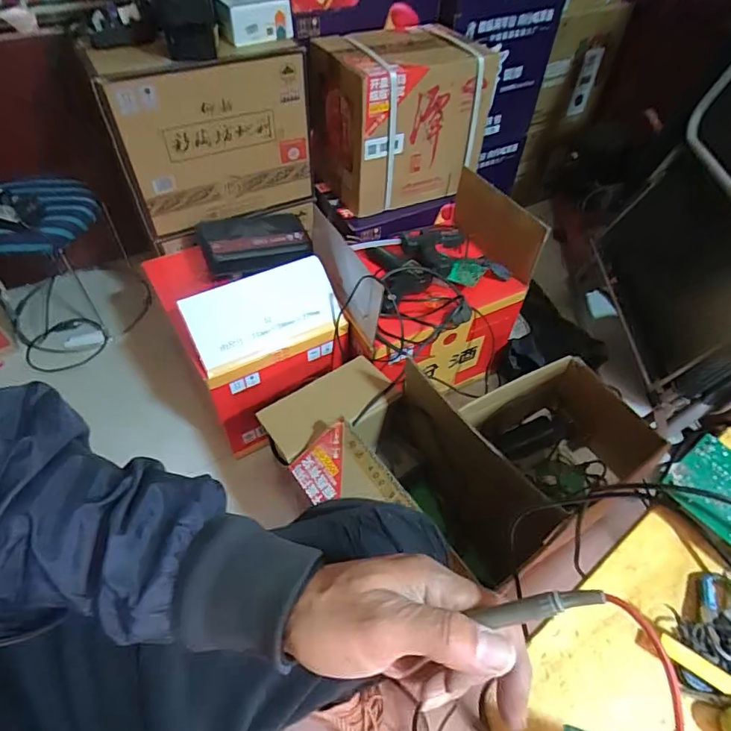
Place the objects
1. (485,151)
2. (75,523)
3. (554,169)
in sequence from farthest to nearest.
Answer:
1. (554,169)
2. (485,151)
3. (75,523)

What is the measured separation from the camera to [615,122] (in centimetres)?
122.6

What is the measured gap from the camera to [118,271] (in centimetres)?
131.9

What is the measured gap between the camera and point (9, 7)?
2.962 ft

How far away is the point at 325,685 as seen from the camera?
35.1cm

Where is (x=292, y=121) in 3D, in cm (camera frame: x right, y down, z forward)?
(-15.1, -50.1, 96.7)

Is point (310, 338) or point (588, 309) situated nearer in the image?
point (310, 338)

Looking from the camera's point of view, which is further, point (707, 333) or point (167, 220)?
point (167, 220)

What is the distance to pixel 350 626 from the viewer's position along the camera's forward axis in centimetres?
23.3

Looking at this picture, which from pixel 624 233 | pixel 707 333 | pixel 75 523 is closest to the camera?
pixel 75 523

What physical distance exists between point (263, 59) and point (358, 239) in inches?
14.66

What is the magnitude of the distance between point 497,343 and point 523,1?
0.76 metres

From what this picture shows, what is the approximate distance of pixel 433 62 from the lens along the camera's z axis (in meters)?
0.90

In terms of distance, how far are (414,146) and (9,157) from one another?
96.5 centimetres

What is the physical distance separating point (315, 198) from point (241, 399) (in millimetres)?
529

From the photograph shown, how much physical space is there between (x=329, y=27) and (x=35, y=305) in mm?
1020

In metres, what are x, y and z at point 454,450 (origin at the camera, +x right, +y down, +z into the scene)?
(0.150, 0.144, 0.790)

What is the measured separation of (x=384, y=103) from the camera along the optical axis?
2.892 ft

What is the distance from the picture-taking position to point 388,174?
101.4 centimetres

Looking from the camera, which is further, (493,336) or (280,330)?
(493,336)

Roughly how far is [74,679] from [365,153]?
2.983 feet

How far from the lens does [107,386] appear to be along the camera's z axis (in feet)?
3.89

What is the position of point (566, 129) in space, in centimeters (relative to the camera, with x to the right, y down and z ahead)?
(63.0, -73.9, 147.2)
